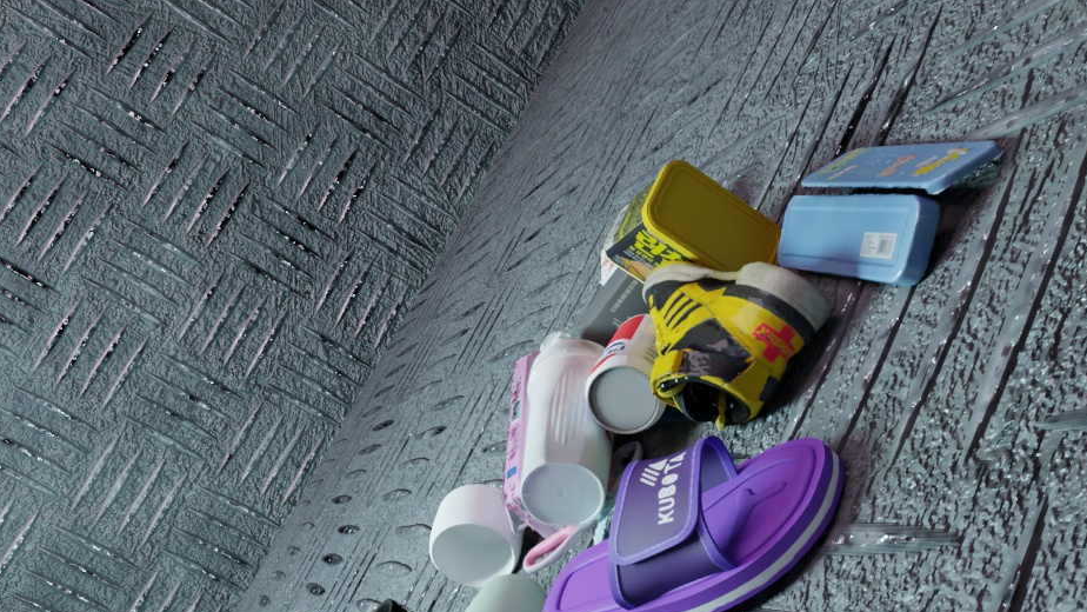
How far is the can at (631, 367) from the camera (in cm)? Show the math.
Edges: (623, 321), (641, 432)
True span across the view: about 9.9 cm
Span in pixels = sqrt((641 - 623)^2 + (432 - 321)^2) = 112 px
Focal length: about 1080 px
Distance from the camera = focal length * true span / span in pixels = 1080 * 9.9 / 112 = 95.5 cm
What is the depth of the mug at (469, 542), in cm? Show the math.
Edges: (475, 483), (475, 587)
True span across the view: about 10.8 cm
Span in pixels = 587 - 483 = 104 px
Distance from the camera = focal length * true span / span in pixels = 1080 * 10.8 / 104 = 112.2 cm
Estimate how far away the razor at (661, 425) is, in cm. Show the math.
Edges: (614, 439), (683, 414)
True span across the view: about 6.6 cm
Span in pixels = sqrt((683 - 614)^2 + (439 - 414)^2) = 73 px
Distance from the camera = focal length * true span / span in pixels = 1080 * 6.6 / 73 = 97.6 cm
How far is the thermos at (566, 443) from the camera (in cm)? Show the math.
Edges: (569, 336), (556, 530)
True span across the view: about 17.8 cm
Span in pixels = sqrt((569 - 556)^2 + (530 - 336)^2) = 194 px
Distance from the camera = focal length * true span / span in pixels = 1080 * 17.8 / 194 = 99.1 cm
